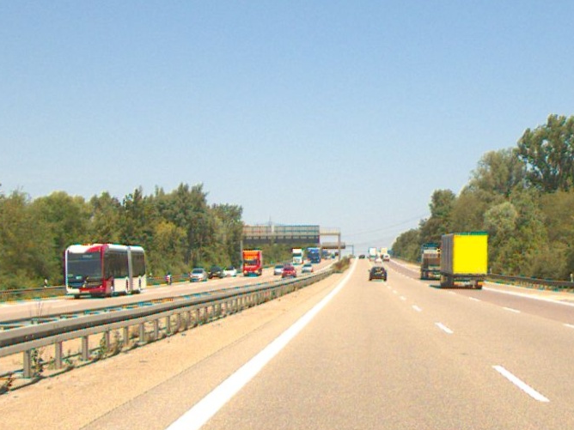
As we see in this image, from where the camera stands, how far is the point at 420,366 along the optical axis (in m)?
21.9

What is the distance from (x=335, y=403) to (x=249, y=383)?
3.20m

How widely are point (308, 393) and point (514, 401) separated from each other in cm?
268

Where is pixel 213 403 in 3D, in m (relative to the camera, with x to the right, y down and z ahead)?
(-0.83, 2.06, 15.93)

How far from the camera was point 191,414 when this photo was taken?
48.2ft

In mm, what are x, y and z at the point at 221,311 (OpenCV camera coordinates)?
(-2045, 2879, 43532)

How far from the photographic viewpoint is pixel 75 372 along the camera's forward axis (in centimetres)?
2051

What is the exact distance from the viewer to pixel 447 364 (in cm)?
2253

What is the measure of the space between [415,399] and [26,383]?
568cm

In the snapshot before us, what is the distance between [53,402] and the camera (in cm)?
1625

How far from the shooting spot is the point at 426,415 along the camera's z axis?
47.8 feet

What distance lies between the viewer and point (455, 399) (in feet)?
54.0

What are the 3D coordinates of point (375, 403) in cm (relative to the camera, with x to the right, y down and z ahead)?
(102, 208, 1594)

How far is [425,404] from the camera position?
15745 mm

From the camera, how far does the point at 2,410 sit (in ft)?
50.5
